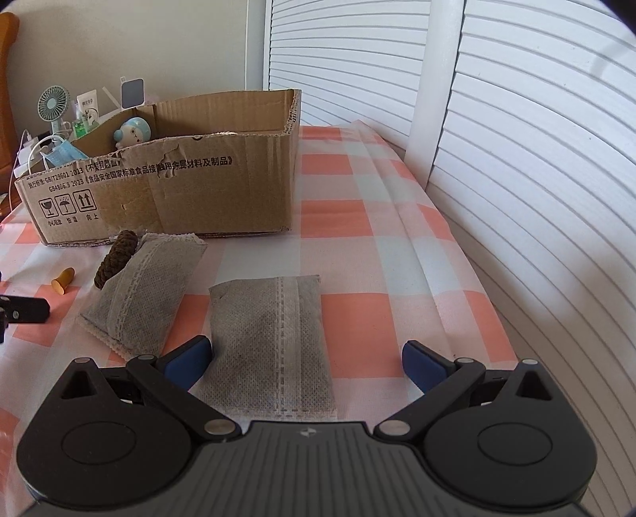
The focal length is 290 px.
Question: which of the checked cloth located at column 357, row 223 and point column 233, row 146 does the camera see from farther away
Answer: the checked cloth located at column 357, row 223

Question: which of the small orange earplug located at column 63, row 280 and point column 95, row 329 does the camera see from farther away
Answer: the small orange earplug located at column 63, row 280

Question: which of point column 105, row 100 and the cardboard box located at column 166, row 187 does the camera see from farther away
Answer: point column 105, row 100

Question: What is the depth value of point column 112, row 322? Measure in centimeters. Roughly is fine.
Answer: I'd estimate 14cm.

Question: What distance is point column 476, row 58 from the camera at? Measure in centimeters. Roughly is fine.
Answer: It's roughly 21cm from the lens.

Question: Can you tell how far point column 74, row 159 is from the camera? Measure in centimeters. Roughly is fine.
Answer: I'd estimate 17cm.

